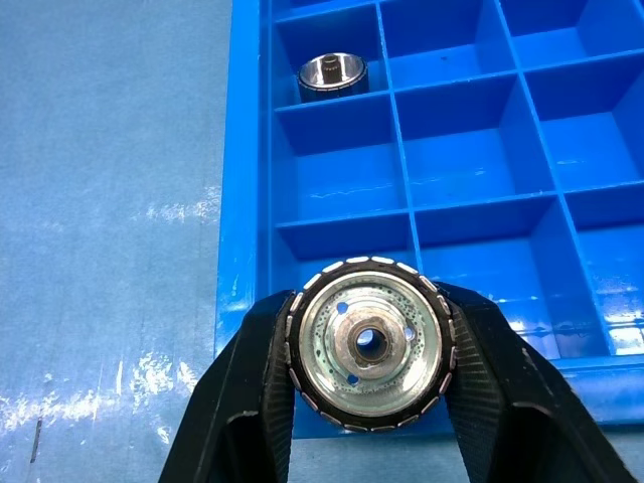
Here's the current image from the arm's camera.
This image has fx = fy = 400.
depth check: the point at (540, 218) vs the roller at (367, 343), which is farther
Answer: The point at (540, 218)
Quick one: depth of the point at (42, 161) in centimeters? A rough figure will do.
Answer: 25 cm
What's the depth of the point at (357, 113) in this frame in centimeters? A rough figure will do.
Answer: 18 cm
